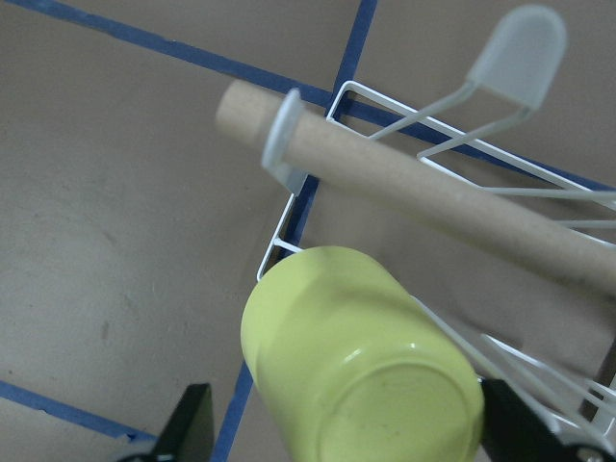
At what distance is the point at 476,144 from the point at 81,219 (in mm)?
250

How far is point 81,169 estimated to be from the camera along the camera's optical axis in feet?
0.920

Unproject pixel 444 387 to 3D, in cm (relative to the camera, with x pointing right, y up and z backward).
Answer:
(3.6, -4.2, -12.1)

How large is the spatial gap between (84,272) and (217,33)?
0.171 metres

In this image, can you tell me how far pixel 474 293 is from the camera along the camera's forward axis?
0.904 ft

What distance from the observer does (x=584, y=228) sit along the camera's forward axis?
275 millimetres

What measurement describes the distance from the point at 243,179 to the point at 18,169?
0.469ft

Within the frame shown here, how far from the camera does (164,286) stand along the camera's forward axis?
11.04 inches

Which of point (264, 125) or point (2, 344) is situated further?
point (2, 344)

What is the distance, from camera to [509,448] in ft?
0.407

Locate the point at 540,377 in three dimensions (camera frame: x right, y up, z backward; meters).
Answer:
(0.142, -0.090, -0.275)

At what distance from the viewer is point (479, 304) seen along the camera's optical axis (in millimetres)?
276

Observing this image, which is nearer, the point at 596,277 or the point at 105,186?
the point at 596,277

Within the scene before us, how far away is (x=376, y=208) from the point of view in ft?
0.906

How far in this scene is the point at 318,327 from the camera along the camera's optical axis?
0.133 metres

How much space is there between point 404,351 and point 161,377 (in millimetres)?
210

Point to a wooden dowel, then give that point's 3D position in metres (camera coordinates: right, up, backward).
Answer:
(433,192), at (0.029, 0.009, -0.105)
